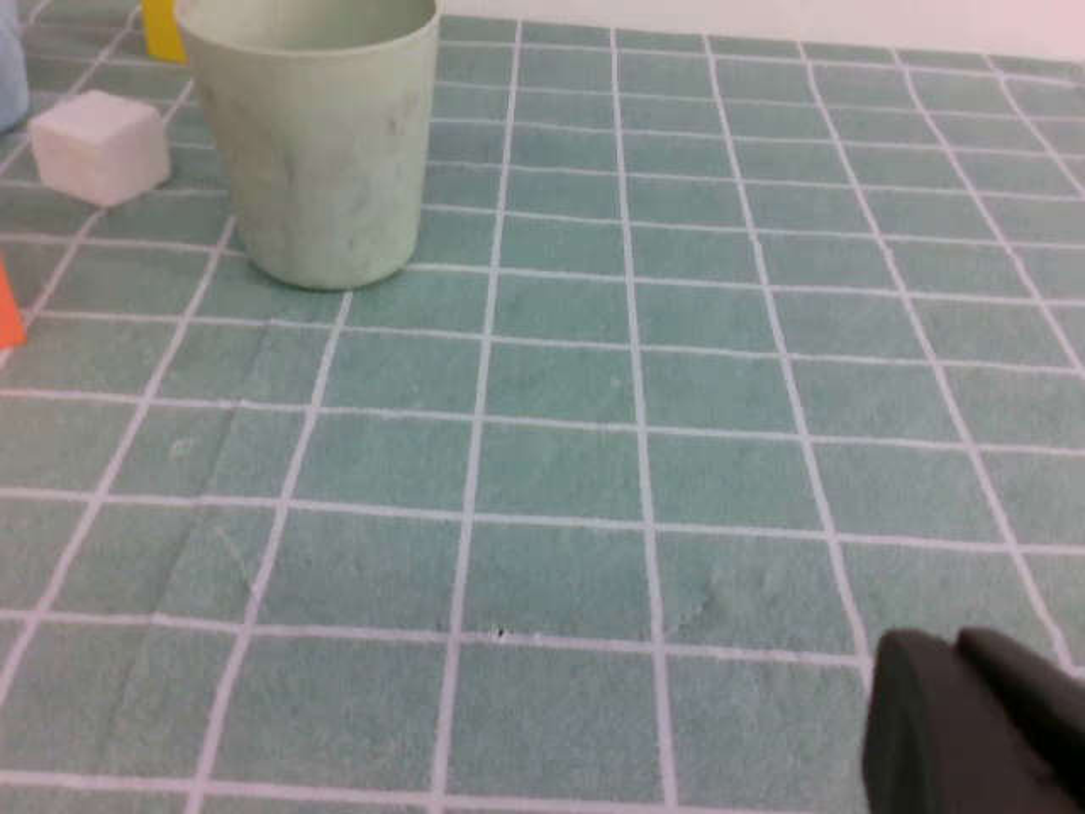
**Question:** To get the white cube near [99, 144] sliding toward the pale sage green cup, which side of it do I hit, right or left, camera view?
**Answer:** Left.

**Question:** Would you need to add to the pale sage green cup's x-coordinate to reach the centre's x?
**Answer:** Yes.

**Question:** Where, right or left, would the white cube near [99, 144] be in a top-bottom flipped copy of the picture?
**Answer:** Left.

